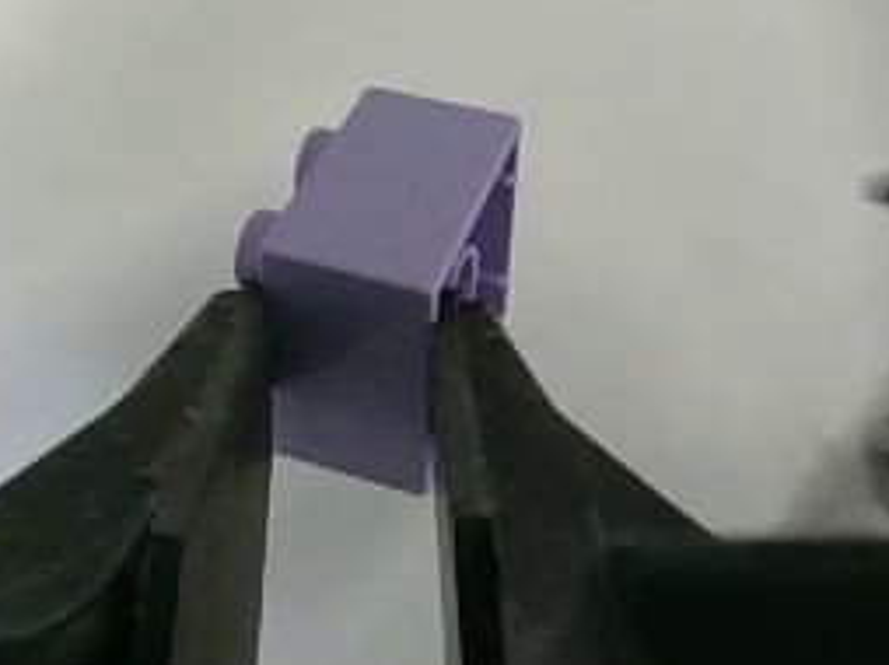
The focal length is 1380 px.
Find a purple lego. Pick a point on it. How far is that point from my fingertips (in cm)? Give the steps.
Where the fingertips would meet: at (353, 327), depth ≈ 14.9 cm
Purple lego: at (390, 232), depth ≈ 14.8 cm
Ahead = object depth - fingertip depth = 14.8 - 14.9 = -0.1 cm
Right of the fingertips ≈ 0.4 cm
Down from the fingertips ≈ -1.0 cm
Straight-line distance = √(ahead² + right² + down²) = √((-0.1)² + 0.4² + (-1.0)²) = 1.1 cm
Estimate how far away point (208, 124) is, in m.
0.417
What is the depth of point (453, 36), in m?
0.496
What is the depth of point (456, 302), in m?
0.143
